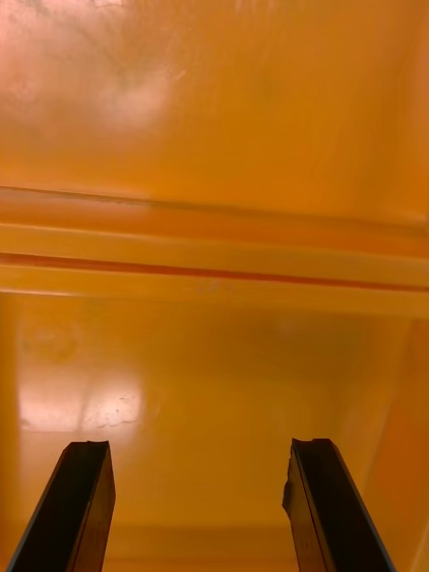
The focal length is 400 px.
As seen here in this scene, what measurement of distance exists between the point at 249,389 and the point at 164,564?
0.611 feet

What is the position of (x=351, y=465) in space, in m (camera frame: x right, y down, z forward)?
(0.112, 0.147, 0.336)

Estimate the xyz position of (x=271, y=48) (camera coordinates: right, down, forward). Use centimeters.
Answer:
(3.2, -13.3, 21.6)

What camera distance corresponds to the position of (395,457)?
308mm

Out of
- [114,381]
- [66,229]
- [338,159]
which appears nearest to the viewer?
[66,229]

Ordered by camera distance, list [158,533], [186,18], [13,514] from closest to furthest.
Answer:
[186,18] → [13,514] → [158,533]

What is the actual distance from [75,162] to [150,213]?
56mm

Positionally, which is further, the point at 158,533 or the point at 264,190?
the point at 158,533

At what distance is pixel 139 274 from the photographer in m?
0.191

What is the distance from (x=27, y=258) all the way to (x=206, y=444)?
0.203m

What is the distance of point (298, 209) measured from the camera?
25.1 centimetres

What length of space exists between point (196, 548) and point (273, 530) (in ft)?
0.224

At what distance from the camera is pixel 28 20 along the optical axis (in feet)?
0.657

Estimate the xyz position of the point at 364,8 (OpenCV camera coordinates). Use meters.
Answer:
(0.083, -0.153, 0.213)

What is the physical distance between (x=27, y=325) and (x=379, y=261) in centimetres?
21.9

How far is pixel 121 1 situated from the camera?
201 mm

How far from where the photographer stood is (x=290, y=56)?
8.60 inches

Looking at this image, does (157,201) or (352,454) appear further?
(352,454)

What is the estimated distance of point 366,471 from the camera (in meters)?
0.339

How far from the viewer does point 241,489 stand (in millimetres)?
333

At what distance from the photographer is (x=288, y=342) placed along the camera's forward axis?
28.7 cm

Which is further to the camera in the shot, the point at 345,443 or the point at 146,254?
the point at 345,443

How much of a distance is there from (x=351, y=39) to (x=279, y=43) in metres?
0.041
